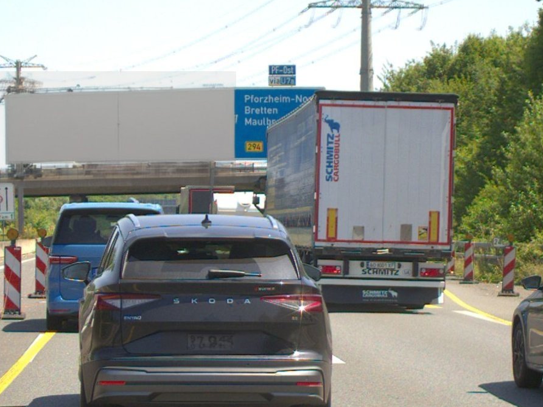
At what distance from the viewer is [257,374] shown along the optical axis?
1401cm

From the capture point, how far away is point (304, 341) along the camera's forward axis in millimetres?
14120

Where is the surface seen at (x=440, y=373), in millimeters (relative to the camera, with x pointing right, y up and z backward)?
(1768, -1775, -21855)

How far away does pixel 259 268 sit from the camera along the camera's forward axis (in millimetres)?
14131

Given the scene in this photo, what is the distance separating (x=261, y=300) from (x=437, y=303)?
23.9 metres

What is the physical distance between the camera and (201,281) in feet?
46.1

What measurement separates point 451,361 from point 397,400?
230 inches

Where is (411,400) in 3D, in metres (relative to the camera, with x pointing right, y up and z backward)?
(1.25, -1.74, -18.64)

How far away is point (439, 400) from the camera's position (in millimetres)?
18566

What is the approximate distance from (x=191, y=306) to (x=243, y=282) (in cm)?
39

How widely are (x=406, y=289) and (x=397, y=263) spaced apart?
48cm

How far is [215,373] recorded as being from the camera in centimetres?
1401

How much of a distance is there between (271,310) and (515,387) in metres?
6.80

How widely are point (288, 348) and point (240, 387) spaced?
431mm

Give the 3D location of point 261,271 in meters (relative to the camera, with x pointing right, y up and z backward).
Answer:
(-0.07, -0.46, -14.20)

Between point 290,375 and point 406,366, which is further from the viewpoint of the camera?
point 406,366

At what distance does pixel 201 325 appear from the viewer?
14.0 metres

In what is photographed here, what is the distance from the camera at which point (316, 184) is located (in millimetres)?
42566

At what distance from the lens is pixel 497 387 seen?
20.3 m
